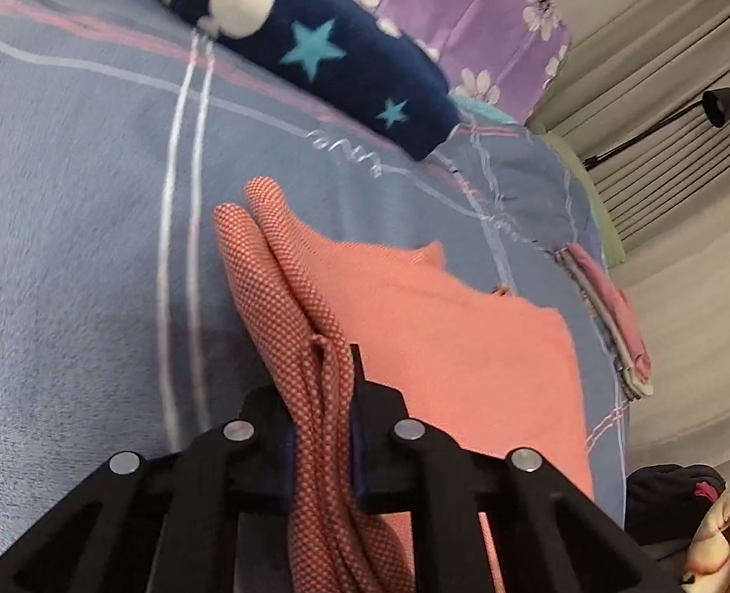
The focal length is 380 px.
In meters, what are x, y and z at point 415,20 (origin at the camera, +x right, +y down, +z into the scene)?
(0.152, -0.708, 0.786)

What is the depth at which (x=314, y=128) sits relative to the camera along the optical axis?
0.244 metres

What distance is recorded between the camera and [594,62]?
1244 millimetres

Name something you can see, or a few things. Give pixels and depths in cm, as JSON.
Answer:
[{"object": "small salmon-pink garment", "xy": [443, 328], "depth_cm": 21.6}]

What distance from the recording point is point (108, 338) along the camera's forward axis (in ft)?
0.343

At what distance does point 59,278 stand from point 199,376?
0.204 ft

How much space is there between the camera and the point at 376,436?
0.082 meters

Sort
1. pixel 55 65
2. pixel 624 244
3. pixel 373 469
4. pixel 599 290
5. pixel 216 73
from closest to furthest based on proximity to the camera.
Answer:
pixel 373 469
pixel 55 65
pixel 216 73
pixel 599 290
pixel 624 244

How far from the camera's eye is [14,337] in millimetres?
80

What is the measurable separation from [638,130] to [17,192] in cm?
173.1

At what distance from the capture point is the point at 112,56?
14.3 cm

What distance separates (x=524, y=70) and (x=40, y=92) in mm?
1372

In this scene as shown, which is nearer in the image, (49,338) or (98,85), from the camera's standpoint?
(49,338)

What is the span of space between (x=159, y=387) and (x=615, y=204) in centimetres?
154.8

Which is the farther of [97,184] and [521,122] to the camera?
[521,122]

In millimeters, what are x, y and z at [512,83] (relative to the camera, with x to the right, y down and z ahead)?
(527, -706, 1073)

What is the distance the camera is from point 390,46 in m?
0.291

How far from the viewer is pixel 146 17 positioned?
0.204 m
